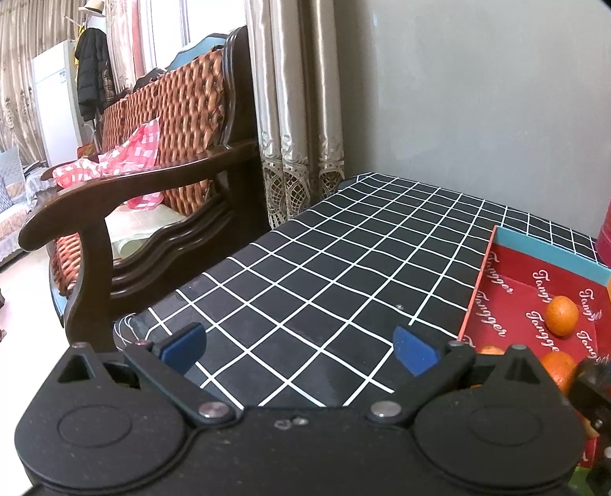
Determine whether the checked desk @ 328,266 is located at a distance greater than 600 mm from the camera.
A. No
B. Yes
A
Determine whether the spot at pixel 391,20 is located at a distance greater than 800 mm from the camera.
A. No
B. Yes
A
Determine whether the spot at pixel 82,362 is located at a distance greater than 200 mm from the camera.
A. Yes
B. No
B
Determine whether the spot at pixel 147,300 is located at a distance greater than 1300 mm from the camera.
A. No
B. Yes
A
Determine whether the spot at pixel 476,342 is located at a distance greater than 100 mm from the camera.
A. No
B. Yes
B
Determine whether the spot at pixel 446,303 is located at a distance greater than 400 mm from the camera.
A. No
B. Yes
A
